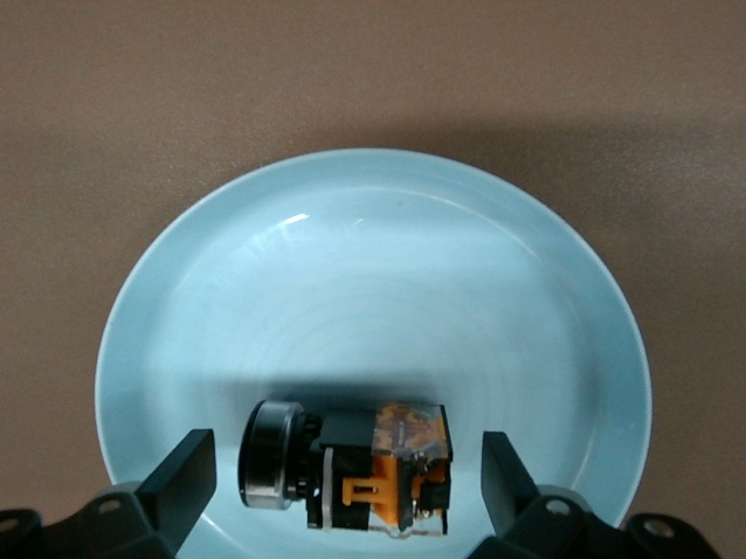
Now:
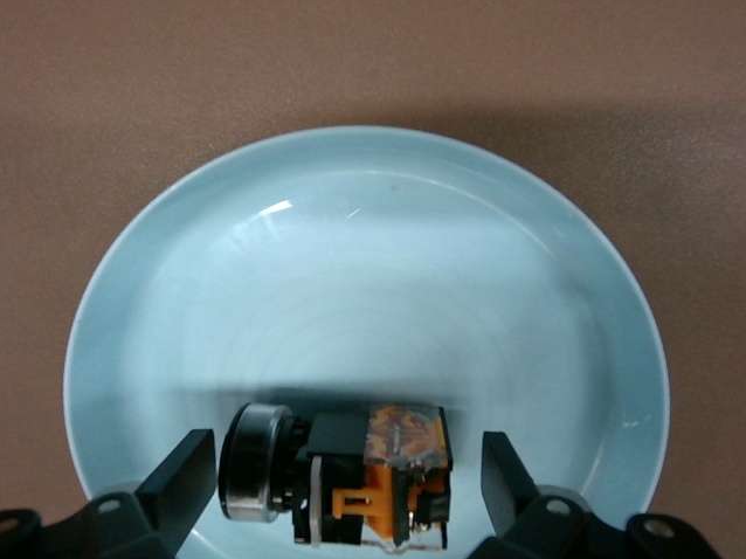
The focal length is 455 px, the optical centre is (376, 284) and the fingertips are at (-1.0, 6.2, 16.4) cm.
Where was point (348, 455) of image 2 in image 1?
[357, 447]
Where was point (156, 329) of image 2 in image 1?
[179, 330]
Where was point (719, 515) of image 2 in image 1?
[701, 508]
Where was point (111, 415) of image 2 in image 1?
[136, 409]
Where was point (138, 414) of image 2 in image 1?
[160, 408]
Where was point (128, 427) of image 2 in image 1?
[150, 420]
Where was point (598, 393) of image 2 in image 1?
[586, 393]
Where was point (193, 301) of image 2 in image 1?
[214, 305]
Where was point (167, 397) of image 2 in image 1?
[188, 393]
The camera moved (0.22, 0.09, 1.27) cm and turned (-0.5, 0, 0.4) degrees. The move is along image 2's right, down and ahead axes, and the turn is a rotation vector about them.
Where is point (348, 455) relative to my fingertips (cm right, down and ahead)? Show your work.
Same point in image 1: (357, 447)
Lens distortion: small, but there's too little parallax to triangulate reliably
Depth ≈ 12.4 cm
Right of the camera = (x − centre x) × depth ÷ focal length = (348 − 376) × 12.4 ÷ 455 = -0.8 cm
Down from the camera = (y − centre y) × depth ÷ focal length = (455 − 284) × 12.4 ÷ 455 = 4.7 cm
Offset = (right, down, depth) − fingertips = (-0.8, 4.7, 12.4) − (-1.0, 6.2, 16.4) = (0.2, -1.5, -4.0) cm
Is that point where the fingertips would close? no
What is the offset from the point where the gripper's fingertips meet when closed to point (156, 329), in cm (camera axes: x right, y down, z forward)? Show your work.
Same point in image 1: (179, 330)
Lens distortion: small
Corrected for the turn = (179, 330) rotated by (0.5, 0, -0.4) degrees = (179, 327)
Disparity in x = 179 − 156 = 23 px
Pixels from centre = 179 − 376 = -197 px
Depth = (focal length × move right − pixels from centre × move ahead) ÷ disparity = (455 × 0.22 − (-197) × 1.27) ÷ 23 = (100.1 − (-250.19)) ÷ 23 = 350.29 ÷ 23 = 15.2 cm
Right of the camera = (x − centre x) × depth ÷ focal length = (156 − 376) × 15.2 ÷ 455 = -7.3 cm
Down from the camera = (y − centre y) × depth ÷ focal length = (329 − 284) × 15.2 ÷ 455 = 1.5 cm
Offset = (right, down, depth) − fingertips = (-7.3, 1.5, 15.2) − (-1.0, 6.2, 16.4) = (-6.3, -4.7, -1.2) cm
Is that point where the fingertips would close? no
